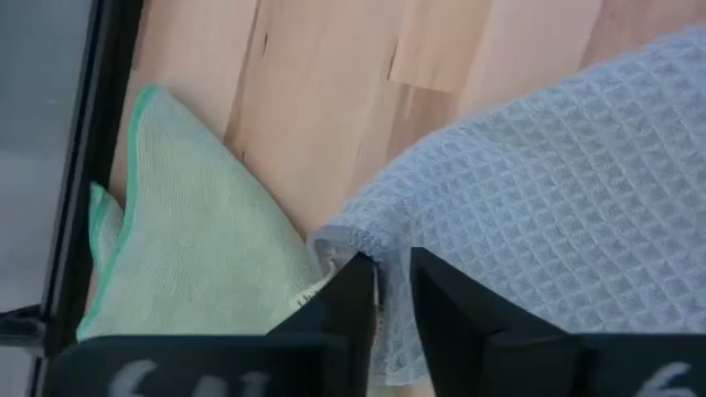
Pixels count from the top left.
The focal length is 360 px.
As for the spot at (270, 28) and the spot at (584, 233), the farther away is the spot at (270, 28).
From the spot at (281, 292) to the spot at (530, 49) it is 16.3 centimetres.
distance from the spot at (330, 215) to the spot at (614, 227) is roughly 12.7 centimetres
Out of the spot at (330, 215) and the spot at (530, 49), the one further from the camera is the spot at (330, 215).
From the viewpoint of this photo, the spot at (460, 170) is 13.7 centimetres away.
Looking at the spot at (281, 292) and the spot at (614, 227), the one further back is the spot at (281, 292).
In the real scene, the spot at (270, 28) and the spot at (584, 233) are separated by 18.9 centimetres, point to point.
